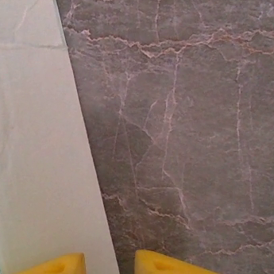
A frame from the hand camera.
> In a straight line, how far is the paper box at (17, 158) from the fingertips in inches? No need to be exact.
2 inches
